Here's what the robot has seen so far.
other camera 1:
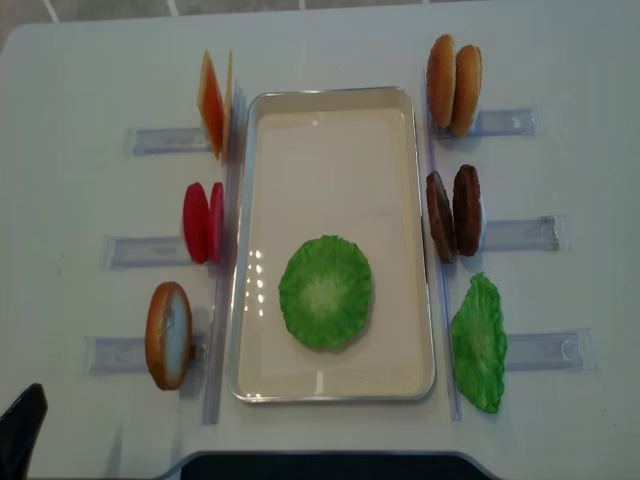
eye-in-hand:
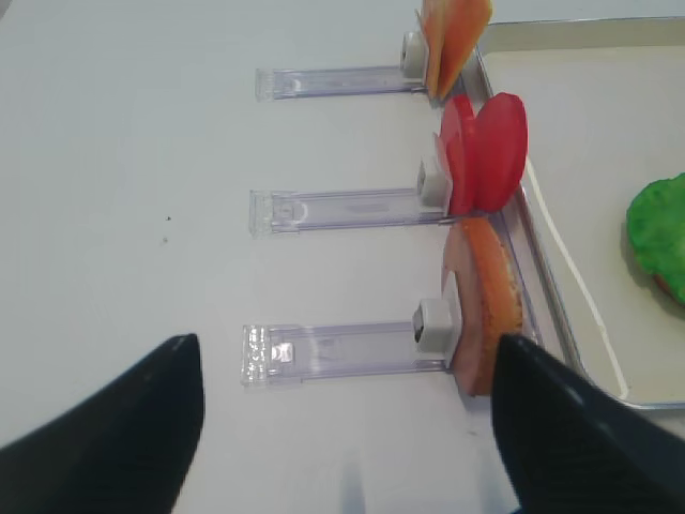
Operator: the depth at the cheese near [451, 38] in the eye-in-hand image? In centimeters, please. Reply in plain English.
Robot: Somewhere near 42.5 centimetres.
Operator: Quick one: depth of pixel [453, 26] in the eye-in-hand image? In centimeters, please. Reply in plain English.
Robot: That's 41.7 centimetres.
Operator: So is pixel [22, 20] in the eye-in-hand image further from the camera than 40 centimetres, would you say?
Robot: Yes.
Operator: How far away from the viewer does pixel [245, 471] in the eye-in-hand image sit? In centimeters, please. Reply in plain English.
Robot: I'd estimate 29.0 centimetres.
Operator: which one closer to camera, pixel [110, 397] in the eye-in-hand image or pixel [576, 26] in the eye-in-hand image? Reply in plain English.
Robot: That's pixel [110, 397] in the eye-in-hand image.
